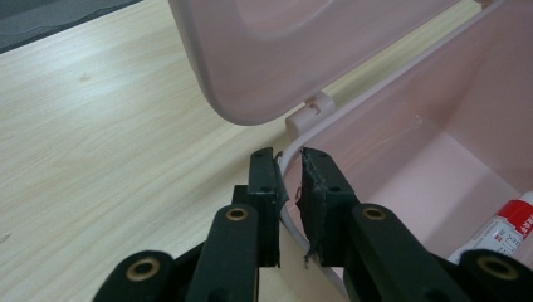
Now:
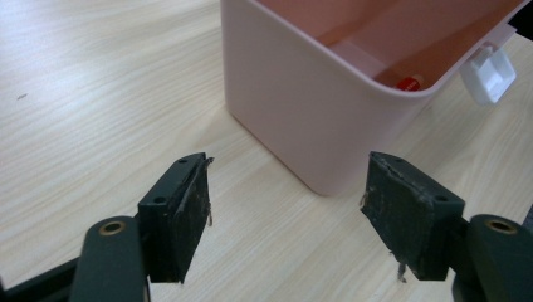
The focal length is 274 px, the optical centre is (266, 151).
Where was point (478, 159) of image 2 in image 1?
out of view
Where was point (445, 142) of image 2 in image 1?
out of view
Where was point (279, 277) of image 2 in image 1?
out of view
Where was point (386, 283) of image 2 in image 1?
out of view
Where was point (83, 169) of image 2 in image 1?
out of view
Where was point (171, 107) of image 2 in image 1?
hidden
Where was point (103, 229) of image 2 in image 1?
on the gripper
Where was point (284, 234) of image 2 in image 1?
out of view
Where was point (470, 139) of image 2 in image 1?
out of view
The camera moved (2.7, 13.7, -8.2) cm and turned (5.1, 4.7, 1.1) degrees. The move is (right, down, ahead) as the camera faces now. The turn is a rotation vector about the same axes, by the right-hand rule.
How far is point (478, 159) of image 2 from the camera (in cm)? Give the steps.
Same point in image 1: out of view, so can't triangulate
Depth ≈ 27.6 cm
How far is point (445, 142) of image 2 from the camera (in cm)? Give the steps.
Same point in image 1: out of view, so can't triangulate
Depth ≈ 28.4 cm
